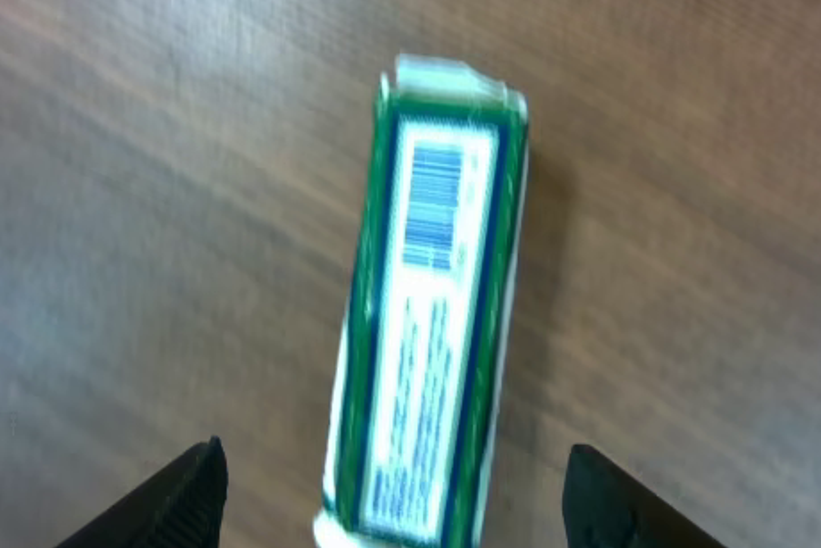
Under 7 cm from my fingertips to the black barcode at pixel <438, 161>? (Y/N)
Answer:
Y
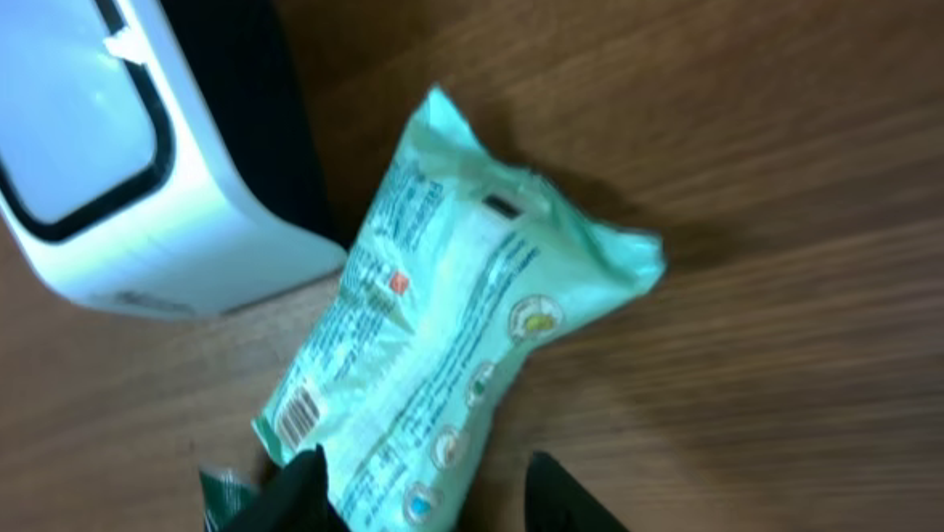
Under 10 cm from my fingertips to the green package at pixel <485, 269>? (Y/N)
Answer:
Y
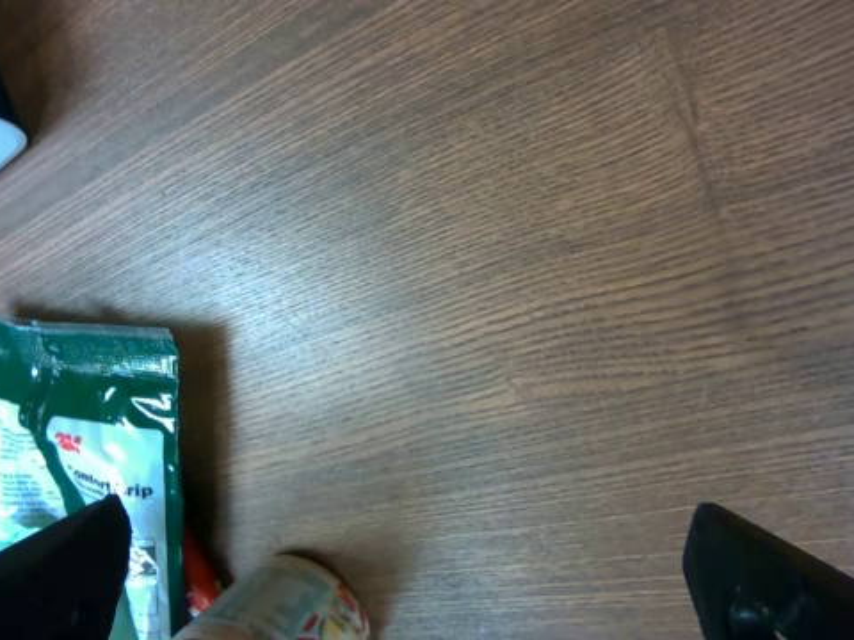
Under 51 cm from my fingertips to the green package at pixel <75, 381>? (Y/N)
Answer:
Y
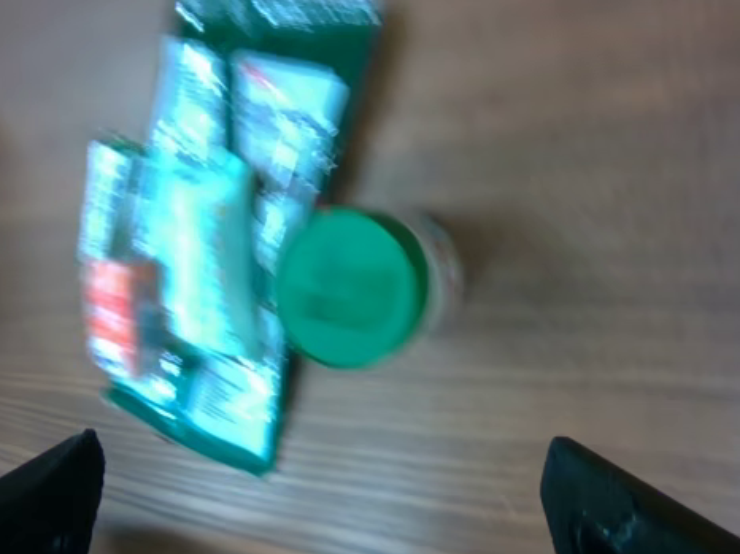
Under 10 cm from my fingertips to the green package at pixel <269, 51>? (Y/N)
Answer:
N
